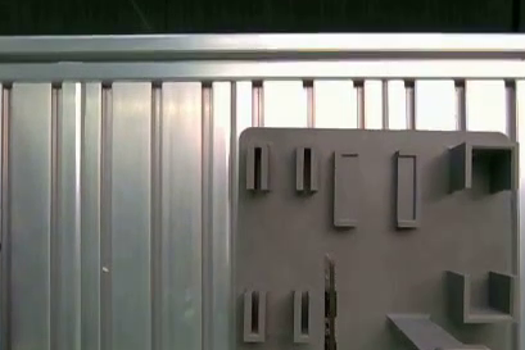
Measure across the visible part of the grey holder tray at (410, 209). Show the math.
True size ~ 20.1 cm
Opposite edges: (236, 272), (514, 277)
Size in the image = sqrt((514 - 236)**2 + (277 - 272)**2) = 278 px
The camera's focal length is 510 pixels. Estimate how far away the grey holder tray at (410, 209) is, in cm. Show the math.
Depth = focal length * true size / size in the image = 510 * 20.1 / 278 = 36.9 cm
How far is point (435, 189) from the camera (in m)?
0.390
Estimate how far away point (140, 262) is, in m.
0.395
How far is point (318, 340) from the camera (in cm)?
38.2
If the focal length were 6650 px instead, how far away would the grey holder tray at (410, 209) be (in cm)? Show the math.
Depth = focal length * true size / size in the image = 6650 * 20.1 / 278 = 480.8 cm
